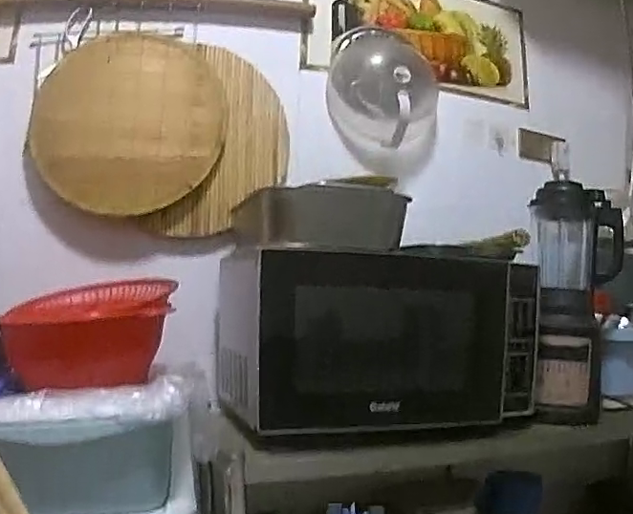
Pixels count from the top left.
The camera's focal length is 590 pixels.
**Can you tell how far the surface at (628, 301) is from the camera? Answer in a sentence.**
In this image, the depth of the surface at (628, 301) is roughly 119.8 centimeters.

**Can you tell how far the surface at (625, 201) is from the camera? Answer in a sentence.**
In this image, the depth of the surface at (625, 201) is roughly 144.2 centimeters.

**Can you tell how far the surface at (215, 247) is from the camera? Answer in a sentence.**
In this image, the depth of the surface at (215, 247) is roughly 112.4 centimeters.

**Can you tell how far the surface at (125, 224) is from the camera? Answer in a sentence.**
In this image, the depth of the surface at (125, 224) is roughly 107.3 centimeters.

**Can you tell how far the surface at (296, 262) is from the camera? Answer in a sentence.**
In this image, the depth of the surface at (296, 262) is roughly 79.4 centimeters.

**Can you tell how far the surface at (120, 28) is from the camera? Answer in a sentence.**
In this image, the depth of the surface at (120, 28) is roughly 108.9 centimeters.

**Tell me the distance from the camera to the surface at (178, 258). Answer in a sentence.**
The depth of the surface at (178, 258) is 110.2 centimeters.

